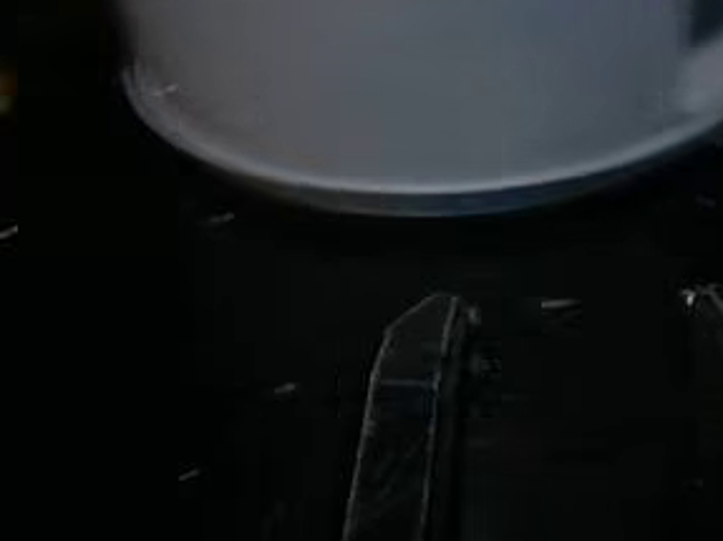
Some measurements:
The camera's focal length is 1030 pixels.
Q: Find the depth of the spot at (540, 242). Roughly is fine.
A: approx. 29 cm
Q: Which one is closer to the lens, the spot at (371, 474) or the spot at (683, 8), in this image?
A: the spot at (371, 474)
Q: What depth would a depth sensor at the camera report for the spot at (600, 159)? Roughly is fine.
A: approx. 29 cm
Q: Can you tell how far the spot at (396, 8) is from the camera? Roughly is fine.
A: approx. 26 cm
